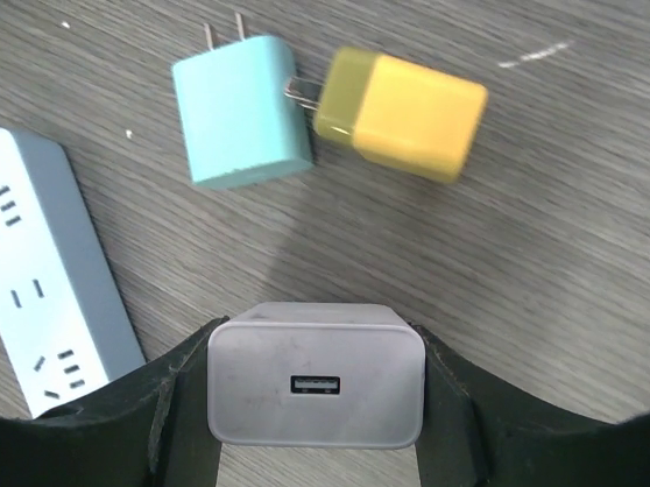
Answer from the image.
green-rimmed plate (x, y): Can't see any green-rimmed plate
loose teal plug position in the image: 244,111
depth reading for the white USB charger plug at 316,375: 10.8 cm
